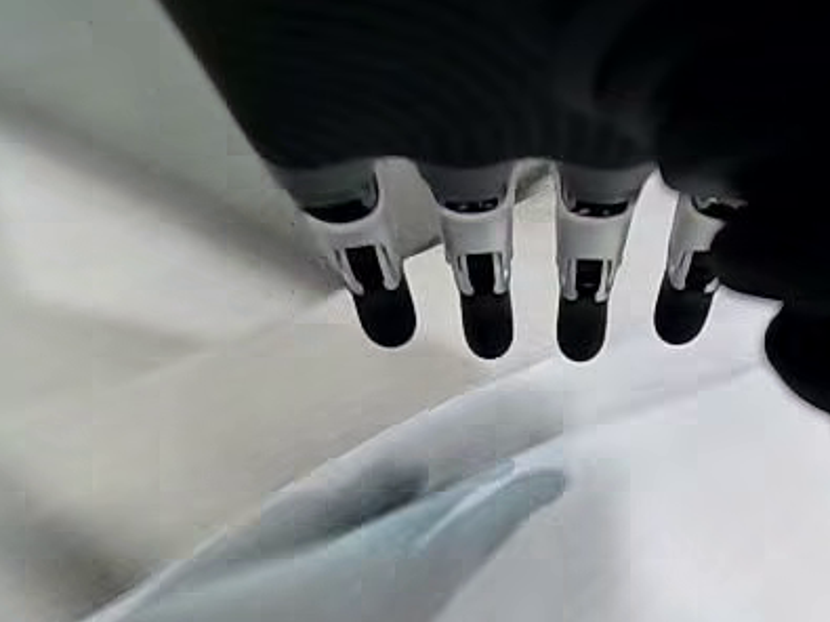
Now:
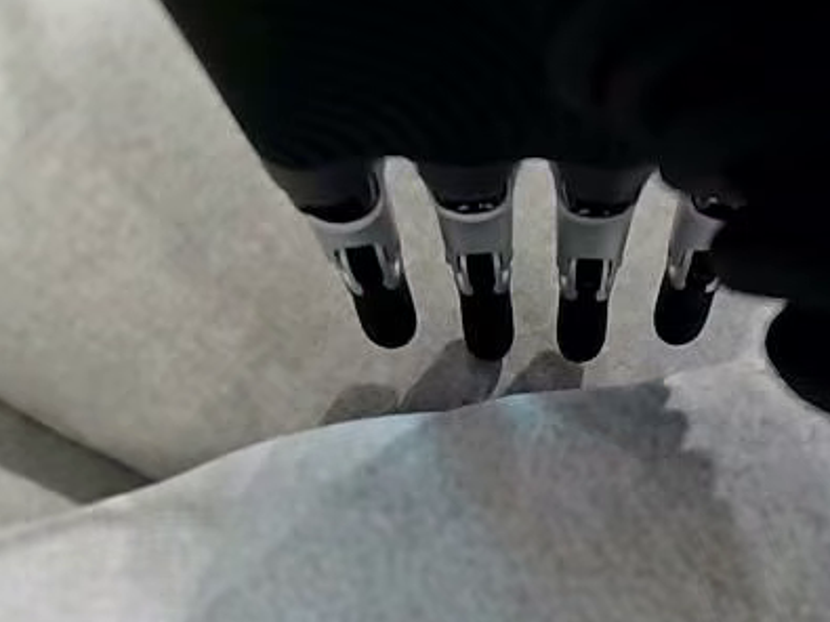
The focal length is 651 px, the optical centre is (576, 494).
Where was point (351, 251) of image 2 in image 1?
on the gripper
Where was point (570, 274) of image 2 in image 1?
on the gripper
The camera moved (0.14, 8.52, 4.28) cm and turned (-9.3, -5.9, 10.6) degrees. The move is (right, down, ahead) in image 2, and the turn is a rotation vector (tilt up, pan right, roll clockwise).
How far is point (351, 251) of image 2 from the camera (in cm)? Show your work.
Match in image 1: it moves with the camera, so can't triangulate
Estimated depth ~ 14.0 cm
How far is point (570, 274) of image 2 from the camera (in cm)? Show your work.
Match in image 1: it moves with the camera, so can't triangulate
Estimated depth ~ 14.8 cm
